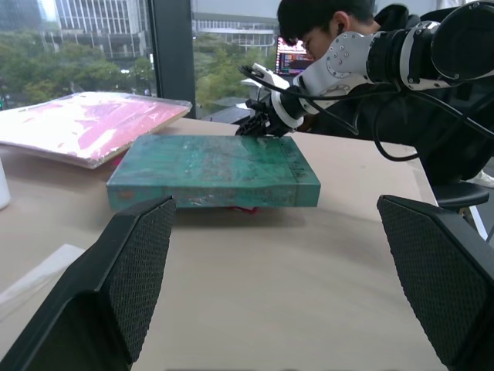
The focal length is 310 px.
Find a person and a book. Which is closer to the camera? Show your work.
Person: at (323, 22), depth ≈ 67.3 cm
Book: at (217, 165), depth ≈ 39.2 cm
Depths: 39.2 < 67.3
Answer: book
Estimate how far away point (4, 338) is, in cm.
23.3
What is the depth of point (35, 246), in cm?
32.7
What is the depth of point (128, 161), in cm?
39.2
